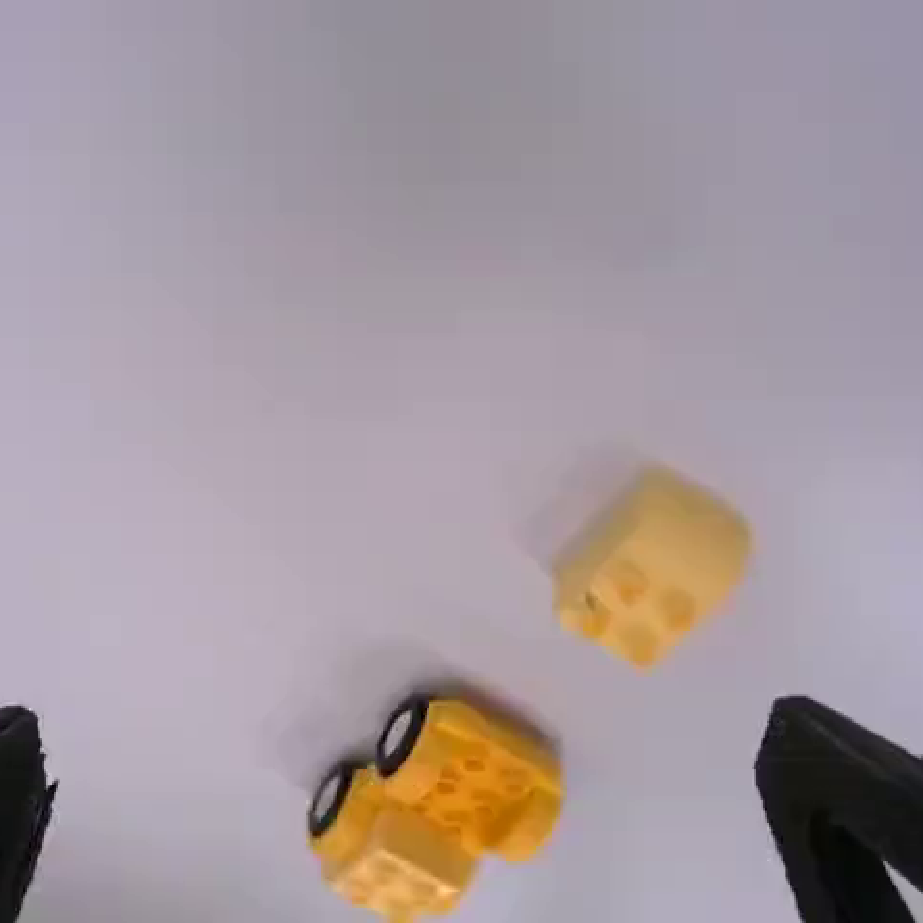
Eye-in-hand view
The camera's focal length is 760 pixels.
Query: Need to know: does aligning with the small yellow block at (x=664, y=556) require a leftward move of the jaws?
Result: No
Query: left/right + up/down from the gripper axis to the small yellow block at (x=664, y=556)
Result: 0.066 meters to the right, then 0.030 meters down
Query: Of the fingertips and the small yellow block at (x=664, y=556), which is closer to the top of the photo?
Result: The small yellow block at (x=664, y=556)
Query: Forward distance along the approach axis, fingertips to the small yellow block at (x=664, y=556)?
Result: 0.092 meters
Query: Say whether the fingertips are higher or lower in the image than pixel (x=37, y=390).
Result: Lower
